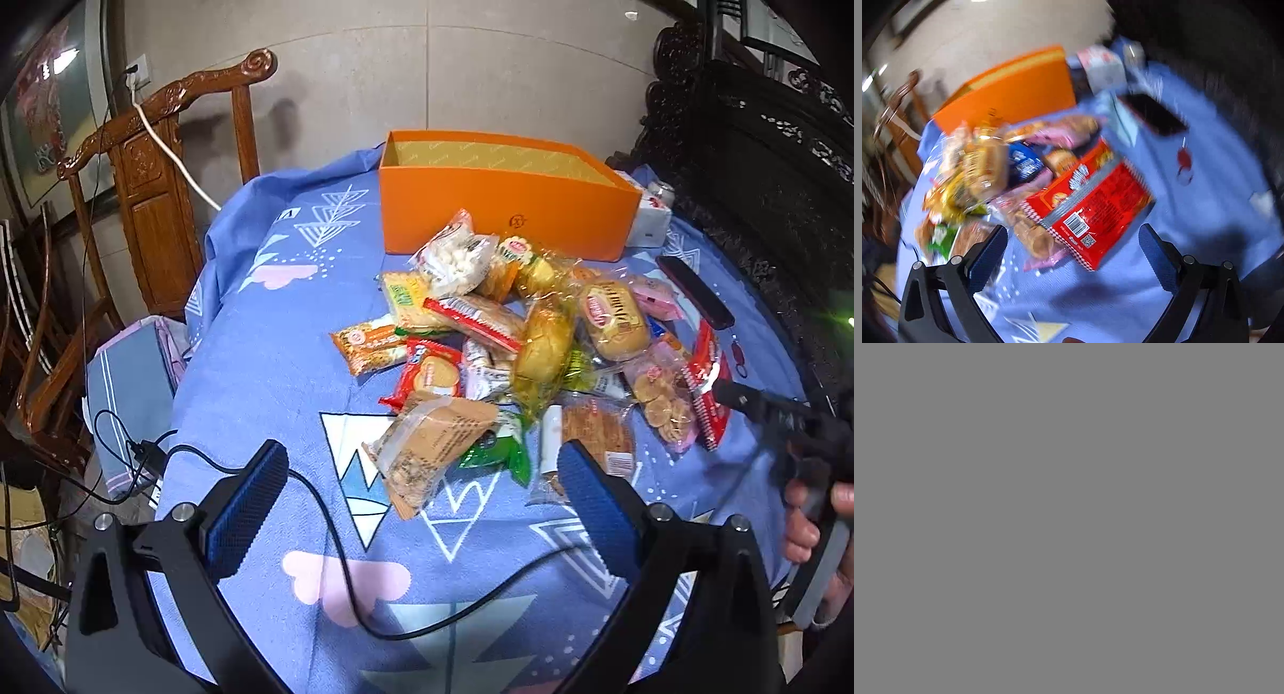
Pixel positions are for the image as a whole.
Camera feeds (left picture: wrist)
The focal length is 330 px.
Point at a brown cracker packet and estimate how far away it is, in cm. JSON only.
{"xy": [433, 442], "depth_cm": 19.3}
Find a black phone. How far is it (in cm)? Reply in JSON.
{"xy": [693, 293], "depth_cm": 36.2}
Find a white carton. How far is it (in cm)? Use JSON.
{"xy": [651, 218], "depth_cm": 39.5}
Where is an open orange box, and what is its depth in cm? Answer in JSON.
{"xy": [506, 207], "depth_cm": 34.7}
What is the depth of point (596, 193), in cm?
32.4
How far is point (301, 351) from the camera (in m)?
0.299
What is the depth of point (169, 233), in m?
0.498
